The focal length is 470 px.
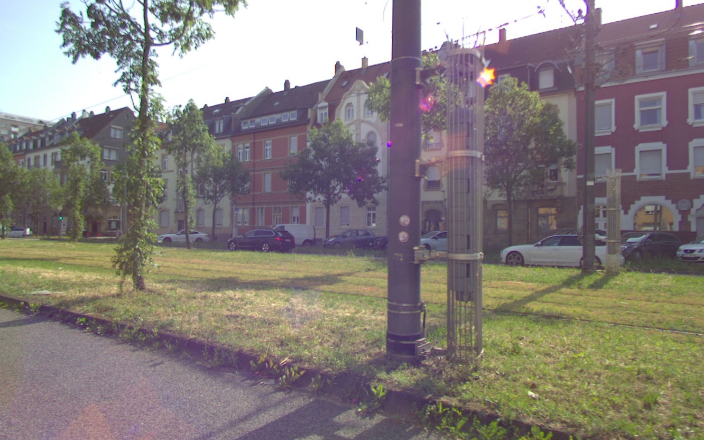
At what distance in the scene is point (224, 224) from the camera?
176ft

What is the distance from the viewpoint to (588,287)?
38.7ft

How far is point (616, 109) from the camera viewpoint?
106 ft

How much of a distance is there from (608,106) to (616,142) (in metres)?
2.45

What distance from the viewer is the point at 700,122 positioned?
3004 centimetres

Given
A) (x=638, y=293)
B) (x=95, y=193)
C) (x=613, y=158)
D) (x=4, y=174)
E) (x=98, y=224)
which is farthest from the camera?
(x=98, y=224)

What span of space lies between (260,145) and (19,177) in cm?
2276

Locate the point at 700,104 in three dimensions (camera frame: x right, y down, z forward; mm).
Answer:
(21186, -6859, 30294)

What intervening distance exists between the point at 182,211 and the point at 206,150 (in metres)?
36.6

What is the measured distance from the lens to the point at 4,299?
8238mm

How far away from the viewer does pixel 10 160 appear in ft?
130

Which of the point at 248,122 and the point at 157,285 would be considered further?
the point at 248,122

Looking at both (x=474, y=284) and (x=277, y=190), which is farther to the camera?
(x=277, y=190)

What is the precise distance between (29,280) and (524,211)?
31675mm

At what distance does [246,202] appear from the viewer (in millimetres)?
51562

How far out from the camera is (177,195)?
192 feet

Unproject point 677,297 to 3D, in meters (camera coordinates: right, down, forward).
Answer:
(6.42, 1.48, 9.87)

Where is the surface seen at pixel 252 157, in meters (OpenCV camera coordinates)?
(-11.04, -6.73, 51.24)

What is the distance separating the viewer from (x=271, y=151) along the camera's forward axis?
4977cm

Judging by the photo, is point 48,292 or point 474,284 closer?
point 48,292

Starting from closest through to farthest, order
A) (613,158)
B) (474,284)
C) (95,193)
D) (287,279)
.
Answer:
(474,284), (287,279), (613,158), (95,193)

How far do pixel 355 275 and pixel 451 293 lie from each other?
4345mm

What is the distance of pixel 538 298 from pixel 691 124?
27762 millimetres
